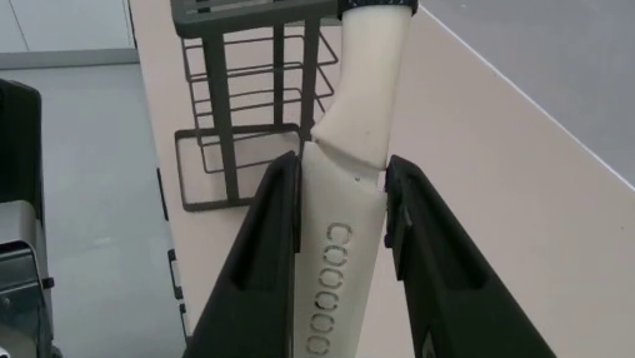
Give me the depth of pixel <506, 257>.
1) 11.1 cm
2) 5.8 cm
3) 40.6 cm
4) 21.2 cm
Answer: 3
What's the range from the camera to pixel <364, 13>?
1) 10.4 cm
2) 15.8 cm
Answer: 1
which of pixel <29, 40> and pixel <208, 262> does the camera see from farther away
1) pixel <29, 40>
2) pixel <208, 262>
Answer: 1
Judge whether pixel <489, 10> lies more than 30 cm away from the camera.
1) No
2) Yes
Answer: 2
